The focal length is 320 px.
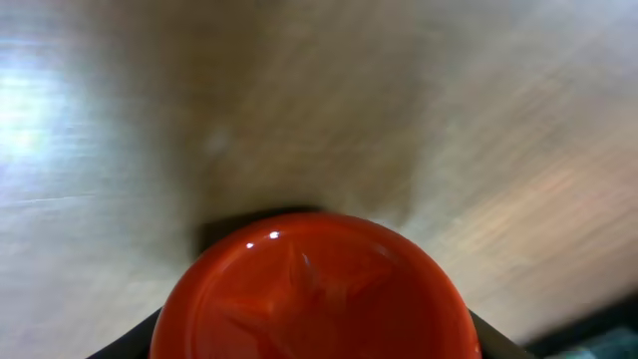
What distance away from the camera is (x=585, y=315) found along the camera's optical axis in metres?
0.247

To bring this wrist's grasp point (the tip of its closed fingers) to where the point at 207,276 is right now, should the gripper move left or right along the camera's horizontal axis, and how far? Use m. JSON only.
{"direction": "left", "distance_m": 0.023}

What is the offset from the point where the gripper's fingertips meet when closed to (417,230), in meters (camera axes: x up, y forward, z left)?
(0.017, 0.013, -0.034)

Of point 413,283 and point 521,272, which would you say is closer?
point 413,283

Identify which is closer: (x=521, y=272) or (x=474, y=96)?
(x=474, y=96)

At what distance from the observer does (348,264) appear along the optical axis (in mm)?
74

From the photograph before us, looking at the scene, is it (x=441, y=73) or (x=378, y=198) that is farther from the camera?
(x=378, y=198)

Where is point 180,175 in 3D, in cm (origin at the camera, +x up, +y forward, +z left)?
(0.1, 7.0, 2.9)

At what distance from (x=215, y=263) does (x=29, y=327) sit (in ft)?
0.235

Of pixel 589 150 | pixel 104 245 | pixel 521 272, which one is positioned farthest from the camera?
pixel 521 272

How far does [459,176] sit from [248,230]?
0.199ft

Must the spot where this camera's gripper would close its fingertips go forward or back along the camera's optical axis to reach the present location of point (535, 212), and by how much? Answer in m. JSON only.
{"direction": "forward", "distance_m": 0.025}

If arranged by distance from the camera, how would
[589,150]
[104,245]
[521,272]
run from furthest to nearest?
1. [521,272]
2. [589,150]
3. [104,245]

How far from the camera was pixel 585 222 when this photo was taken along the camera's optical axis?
13.6cm

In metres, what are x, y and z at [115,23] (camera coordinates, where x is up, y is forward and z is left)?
(0.023, 0.048, 0.030)

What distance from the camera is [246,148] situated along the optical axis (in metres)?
0.069

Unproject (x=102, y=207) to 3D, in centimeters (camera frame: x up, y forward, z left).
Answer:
(-0.7, 7.1, 4.7)

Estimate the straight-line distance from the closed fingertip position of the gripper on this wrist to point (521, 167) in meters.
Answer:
0.073

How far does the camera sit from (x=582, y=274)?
182 mm

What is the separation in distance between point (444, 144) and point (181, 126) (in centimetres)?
6.2

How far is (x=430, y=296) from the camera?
0.067 m

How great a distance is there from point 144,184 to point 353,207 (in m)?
0.053

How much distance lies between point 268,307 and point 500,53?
0.241 feet

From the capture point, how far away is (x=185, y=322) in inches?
2.48

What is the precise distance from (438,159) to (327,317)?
4.9 cm

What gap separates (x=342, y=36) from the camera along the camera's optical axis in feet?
0.187

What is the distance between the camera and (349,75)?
6.3cm
